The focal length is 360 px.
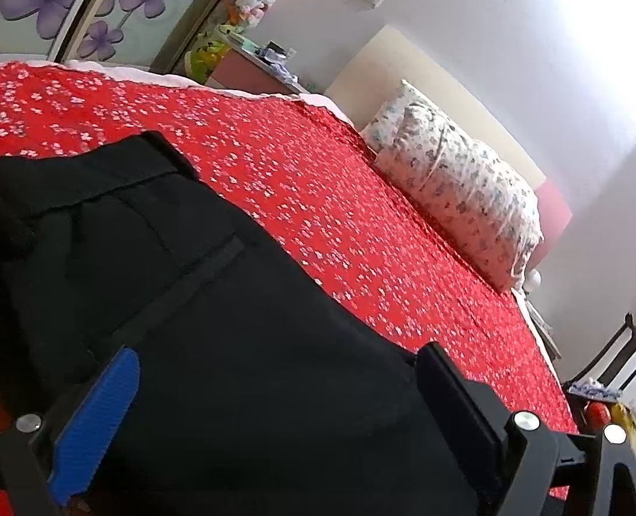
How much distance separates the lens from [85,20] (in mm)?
1025

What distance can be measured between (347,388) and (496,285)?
1.20 metres

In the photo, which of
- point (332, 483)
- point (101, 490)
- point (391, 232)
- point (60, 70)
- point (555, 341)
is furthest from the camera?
point (555, 341)

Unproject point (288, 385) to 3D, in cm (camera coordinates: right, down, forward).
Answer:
(-1.4, 6.4, 17.3)

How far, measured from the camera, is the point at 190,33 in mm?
1641

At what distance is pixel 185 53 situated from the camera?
1695mm

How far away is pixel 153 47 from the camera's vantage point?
1.57 meters

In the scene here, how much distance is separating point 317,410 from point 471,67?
2012mm

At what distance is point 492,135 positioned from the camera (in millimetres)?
1669

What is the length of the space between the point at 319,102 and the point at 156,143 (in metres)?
1.35

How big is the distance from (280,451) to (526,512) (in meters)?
0.12

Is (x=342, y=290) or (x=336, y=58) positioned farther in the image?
(x=336, y=58)

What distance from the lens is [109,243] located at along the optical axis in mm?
141

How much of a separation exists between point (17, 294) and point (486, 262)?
4.287 ft

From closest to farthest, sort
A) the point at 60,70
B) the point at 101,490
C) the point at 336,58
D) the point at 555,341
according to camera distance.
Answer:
1. the point at 101,490
2. the point at 60,70
3. the point at 336,58
4. the point at 555,341

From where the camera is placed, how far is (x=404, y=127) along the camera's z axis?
120.2 centimetres

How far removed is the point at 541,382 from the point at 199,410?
1.02 metres

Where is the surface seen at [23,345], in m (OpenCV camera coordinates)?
(-0.100, 0.031, 0.091)

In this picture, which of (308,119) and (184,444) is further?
(308,119)

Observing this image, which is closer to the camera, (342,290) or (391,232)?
(342,290)

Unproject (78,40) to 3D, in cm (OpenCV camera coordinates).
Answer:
(-99.7, -94.4, 108.0)

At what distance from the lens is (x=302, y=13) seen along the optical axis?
1655 mm

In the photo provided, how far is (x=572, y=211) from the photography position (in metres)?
1.78
